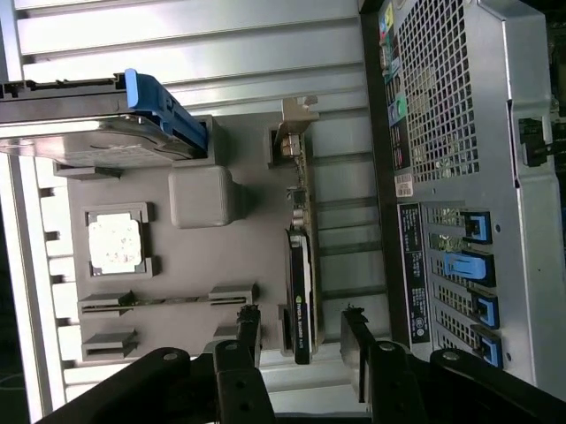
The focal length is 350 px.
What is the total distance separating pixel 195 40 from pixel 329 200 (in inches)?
7.32

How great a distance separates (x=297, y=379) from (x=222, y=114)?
24.9cm

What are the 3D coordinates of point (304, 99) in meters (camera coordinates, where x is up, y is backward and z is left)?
(0.061, -0.182, -0.012)

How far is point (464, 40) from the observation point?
0.167m

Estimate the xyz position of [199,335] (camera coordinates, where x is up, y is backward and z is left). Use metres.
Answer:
(-0.105, -0.306, 0.073)

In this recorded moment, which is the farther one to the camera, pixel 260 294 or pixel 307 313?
pixel 260 294

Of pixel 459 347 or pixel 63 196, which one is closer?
pixel 459 347

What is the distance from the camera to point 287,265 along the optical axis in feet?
0.792

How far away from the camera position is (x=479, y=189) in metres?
0.166

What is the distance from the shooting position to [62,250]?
0.315 meters

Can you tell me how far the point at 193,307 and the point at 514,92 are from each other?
0.894 feet

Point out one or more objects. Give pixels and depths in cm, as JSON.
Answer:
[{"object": "gpu", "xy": [302, 283], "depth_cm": 23.0}, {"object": "CPU", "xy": [115, 246], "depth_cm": 29.1}, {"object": "RAM stick", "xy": [169, 301], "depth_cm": 29.2}, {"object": "hard drive", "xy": [80, 132], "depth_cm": 16.1}]

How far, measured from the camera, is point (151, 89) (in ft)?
0.501

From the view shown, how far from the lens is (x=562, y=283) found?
14.0 cm

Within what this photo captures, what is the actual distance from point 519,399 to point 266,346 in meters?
0.249

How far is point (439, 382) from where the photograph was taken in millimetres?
94

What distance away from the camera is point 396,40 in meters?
0.251
